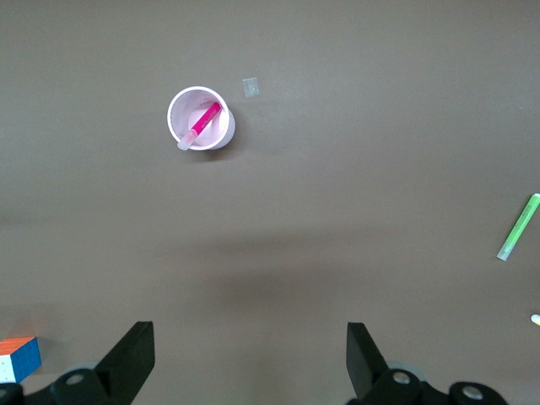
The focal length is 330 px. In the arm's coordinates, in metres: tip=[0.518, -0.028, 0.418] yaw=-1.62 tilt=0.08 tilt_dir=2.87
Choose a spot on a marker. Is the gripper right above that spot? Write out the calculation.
Marker: pixel (203, 122)
Spot straight below the gripper: (271, 200)
Gap right in the picture: about -0.099 m
Gap up in the picture: about 0.132 m
Picture right, in the arm's axes = (cos(yaw), sin(yaw)) = (cos(-1.62), sin(-1.62)) = (-0.049, -0.999)
Picture up, in the arm's axes = (-sin(yaw), cos(yaw)) = (0.999, -0.049)
Move = gap right * picture right + gap up * picture up = -0.099 * (-0.049, -0.999) + 0.132 * (0.999, -0.049) = (0.137, 0.092) m
Goal = tip + move = (0.518, -0.028) + (0.137, 0.092) = (0.655, 0.064) m
Length of the move = sqrt(0.137^2 + 0.092^2) = 0.165 m
Lined up (within 0.02 m)? 0.165 >= 0.02, so no
